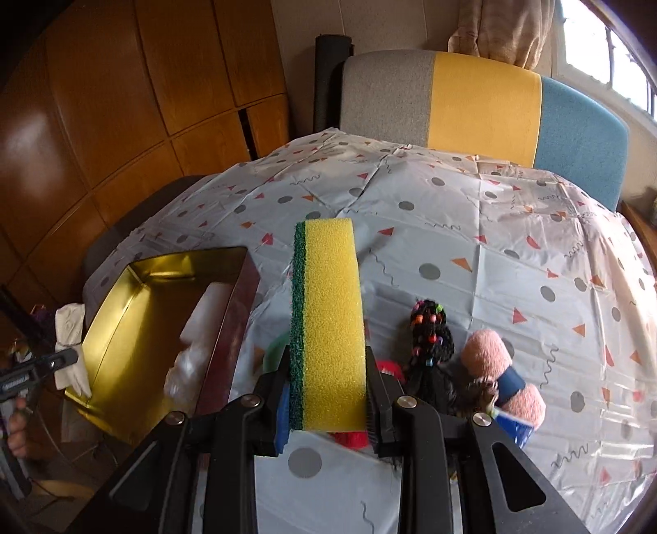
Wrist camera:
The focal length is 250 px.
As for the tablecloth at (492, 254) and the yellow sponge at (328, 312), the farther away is the tablecloth.
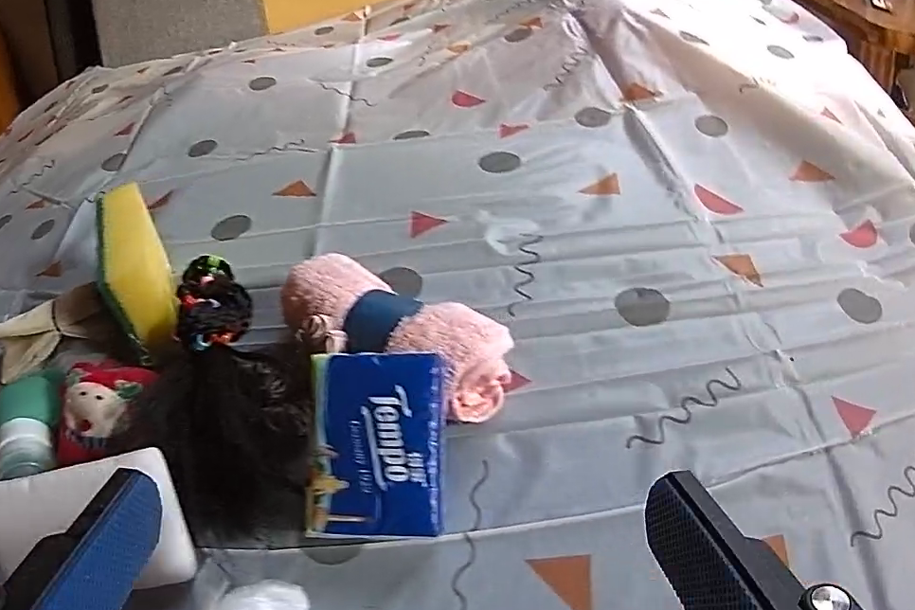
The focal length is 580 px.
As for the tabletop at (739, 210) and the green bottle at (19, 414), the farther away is the tabletop.
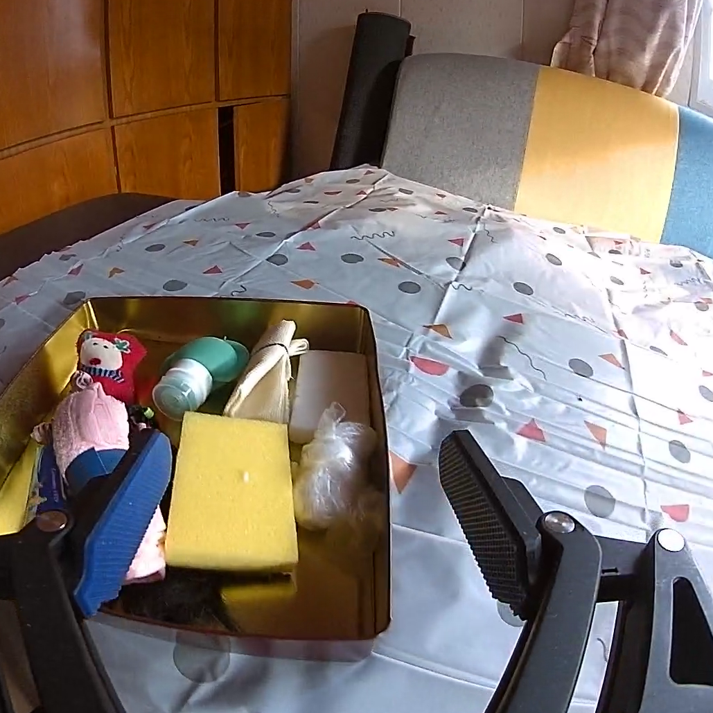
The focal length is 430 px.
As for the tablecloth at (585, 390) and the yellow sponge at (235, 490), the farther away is the tablecloth.
